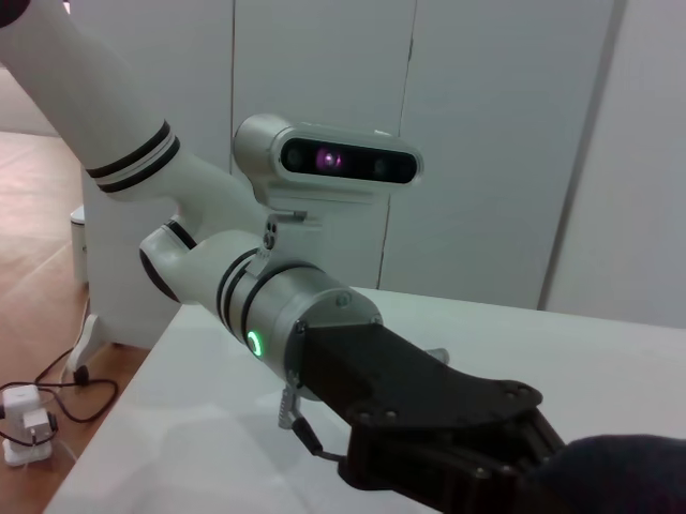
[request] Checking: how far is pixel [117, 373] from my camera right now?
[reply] Somewhere near 69.2 in.
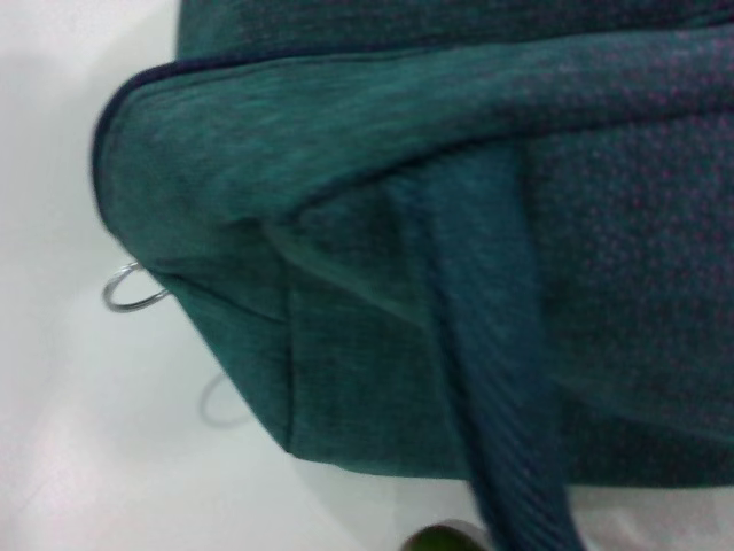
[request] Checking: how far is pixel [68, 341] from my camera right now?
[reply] Somewhere near 11.3 in.
